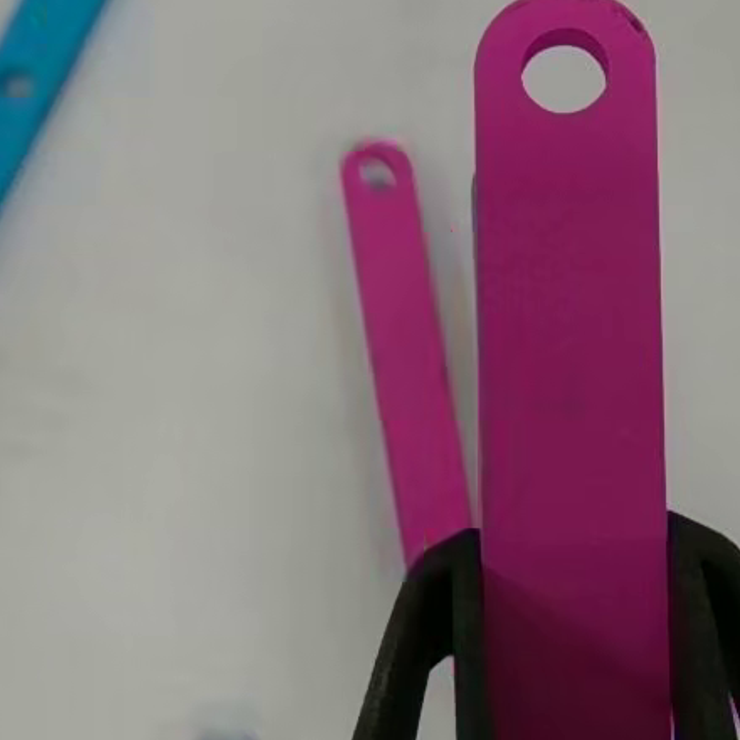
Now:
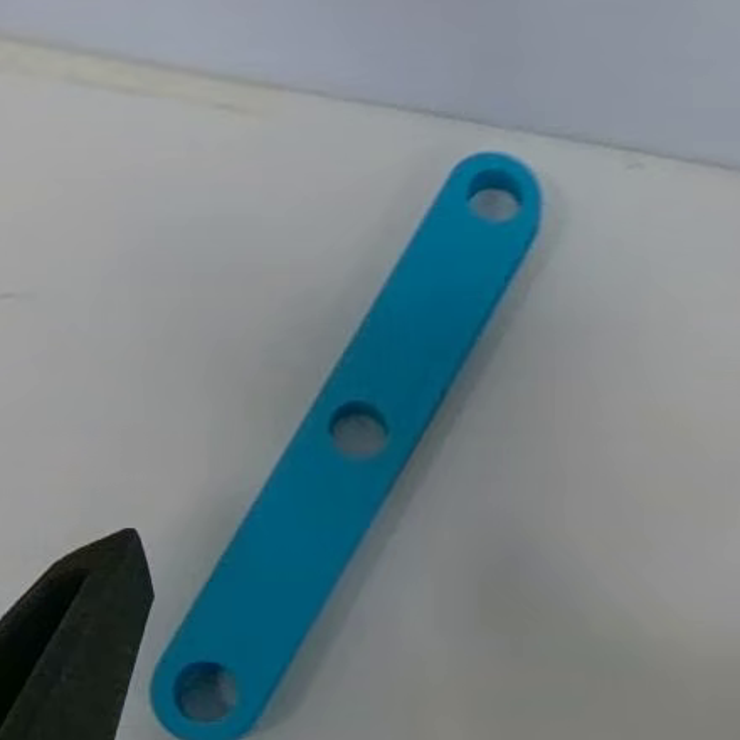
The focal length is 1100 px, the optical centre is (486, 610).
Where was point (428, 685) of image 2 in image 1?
[79, 243]
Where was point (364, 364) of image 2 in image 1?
[17, 37]
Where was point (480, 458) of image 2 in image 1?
[108, 99]
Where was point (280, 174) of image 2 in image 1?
out of view
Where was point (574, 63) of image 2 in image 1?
out of view
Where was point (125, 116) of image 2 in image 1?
out of view
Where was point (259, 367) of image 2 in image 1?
out of view
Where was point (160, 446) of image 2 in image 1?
out of view
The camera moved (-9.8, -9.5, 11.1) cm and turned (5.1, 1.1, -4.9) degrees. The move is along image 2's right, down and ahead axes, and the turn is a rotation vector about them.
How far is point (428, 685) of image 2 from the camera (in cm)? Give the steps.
Match in image 1: (79, 243)
Lens distortion: small
With the camera's turn undone = (79, 243) rotated by (-5.1, -1.1, 4.9) degrees = (94, 313)
Parallax in y = 313 - 685 = -372 px
Pixels from centre = 313 - 610 = -297 px
Depth = (focal length · move down - pixels from centre · move ahead) / parallax = (1100 · (-9.5) - (-297) · 11.1) / (-372) = (-10450 - (-3296.7)) / (-372) = -7153.3 / (-372) = 19.2 cm
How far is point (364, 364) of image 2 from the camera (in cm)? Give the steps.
Match in image 1: (17, 37)
Lens distortion: small
With the camera's turn undone = (17, 37) rotated by (-5.1, -1.1, 4.9) degrees = (57, 116)
Parallax in x = 57 - 364 = -307 px
Pixels from centre = 57 - 486 = -429 px
Depth = (focal length · move right - pixels from centre · move ahead) / parallax = (1100 · (-9.8) - (-429) · 11.1) / (-307) = (-10780 - (-4761.9)) / (-307) = -6018.1 / (-307) = 19.6 cm
